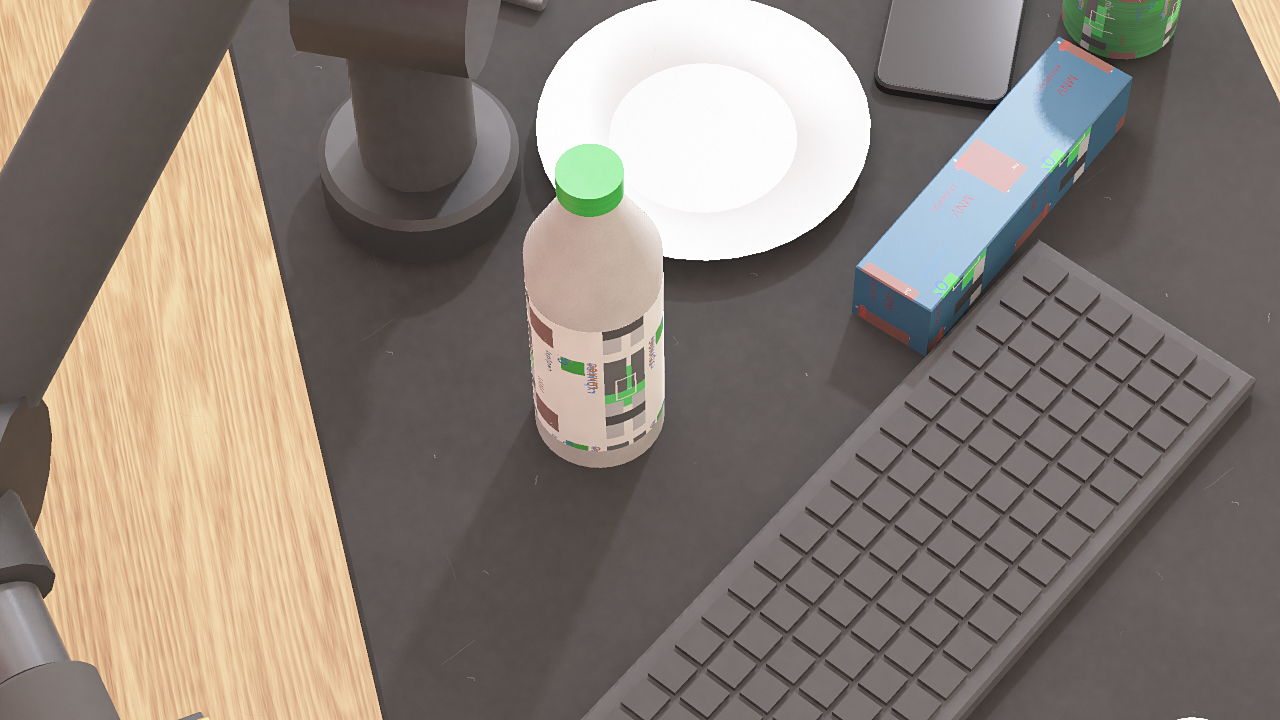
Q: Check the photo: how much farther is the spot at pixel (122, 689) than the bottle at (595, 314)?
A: 86 centimeters
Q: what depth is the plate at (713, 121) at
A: 158 centimeters
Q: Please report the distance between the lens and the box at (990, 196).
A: 150 centimeters
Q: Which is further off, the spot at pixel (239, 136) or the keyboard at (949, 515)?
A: the spot at pixel (239, 136)
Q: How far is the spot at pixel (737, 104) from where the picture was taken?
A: 158 centimeters
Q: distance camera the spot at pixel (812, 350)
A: 150 centimeters
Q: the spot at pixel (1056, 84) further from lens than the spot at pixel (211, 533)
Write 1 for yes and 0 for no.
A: 0
